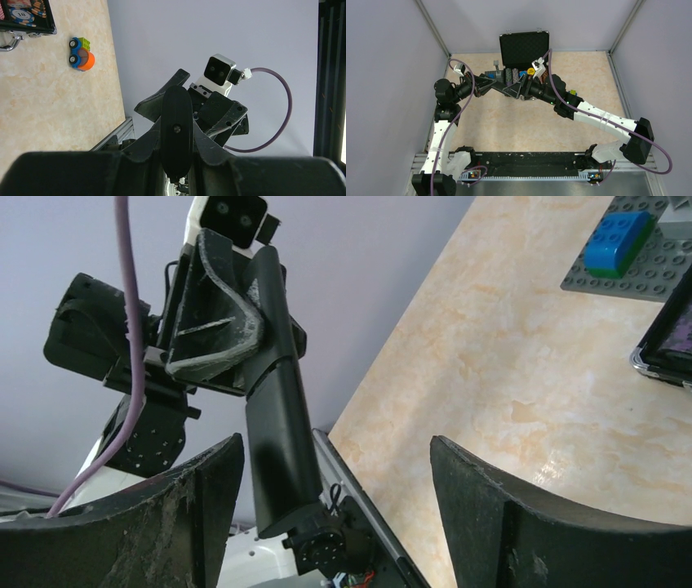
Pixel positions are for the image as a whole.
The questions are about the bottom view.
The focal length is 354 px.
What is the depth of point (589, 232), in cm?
44.3
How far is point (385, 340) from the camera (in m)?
0.758
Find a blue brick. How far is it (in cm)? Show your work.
Position in the image: (620, 233)
Opposite edges: (597, 227), (629, 248)
Size in pixels = sqrt((629 - 597)^2 + (248 - 227)^2) = 38 px
Physical size: about 4.1 cm
Depth = focal length * physical size / size in pixels = 354 * 4.1 / 38 = 38.2 cm
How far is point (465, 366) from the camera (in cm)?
52.3
